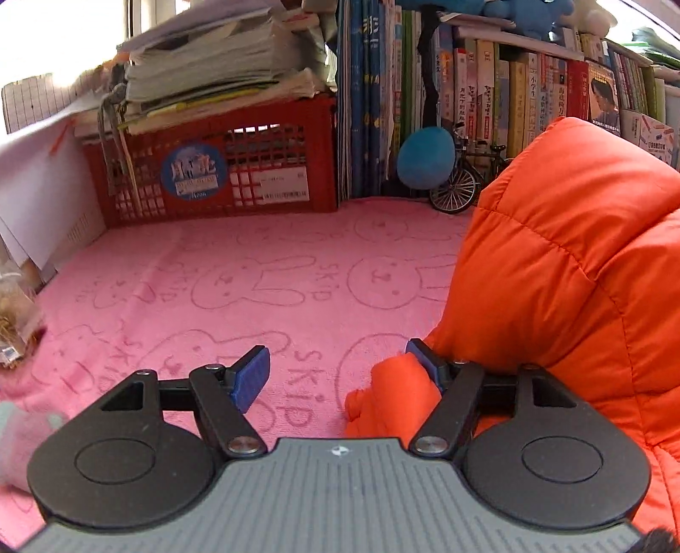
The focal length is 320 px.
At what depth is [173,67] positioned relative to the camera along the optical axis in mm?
257

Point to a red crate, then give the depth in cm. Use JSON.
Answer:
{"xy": [221, 170], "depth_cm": 35.6}

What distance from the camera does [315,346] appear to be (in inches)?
7.34

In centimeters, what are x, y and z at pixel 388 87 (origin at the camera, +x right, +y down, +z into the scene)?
(5.5, -21.0, 31.0)

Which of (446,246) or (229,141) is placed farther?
(229,141)

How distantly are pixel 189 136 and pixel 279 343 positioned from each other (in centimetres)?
29.3

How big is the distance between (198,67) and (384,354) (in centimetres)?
31.9

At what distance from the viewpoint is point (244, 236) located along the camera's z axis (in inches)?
12.78

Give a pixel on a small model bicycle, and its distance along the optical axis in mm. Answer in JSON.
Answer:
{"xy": [458, 183], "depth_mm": 348}

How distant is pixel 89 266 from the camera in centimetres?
29.2

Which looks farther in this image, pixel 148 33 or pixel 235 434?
pixel 148 33

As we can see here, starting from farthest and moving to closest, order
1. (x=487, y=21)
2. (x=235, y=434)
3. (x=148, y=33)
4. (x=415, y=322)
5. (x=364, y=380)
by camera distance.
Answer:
(x=487, y=21) > (x=148, y=33) > (x=415, y=322) > (x=364, y=380) > (x=235, y=434)

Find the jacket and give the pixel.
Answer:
[573,263]

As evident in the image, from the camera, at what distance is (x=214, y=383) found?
8.8 cm

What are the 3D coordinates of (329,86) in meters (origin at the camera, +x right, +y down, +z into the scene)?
(-0.011, -0.210, 0.311)

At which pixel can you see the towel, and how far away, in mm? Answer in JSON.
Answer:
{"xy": [255, 263], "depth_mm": 274}

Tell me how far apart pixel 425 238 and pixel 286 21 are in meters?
0.28

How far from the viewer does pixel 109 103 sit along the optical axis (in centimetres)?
28.1

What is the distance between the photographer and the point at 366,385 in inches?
6.32

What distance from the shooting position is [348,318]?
208 millimetres

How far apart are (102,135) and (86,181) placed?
3.62 inches
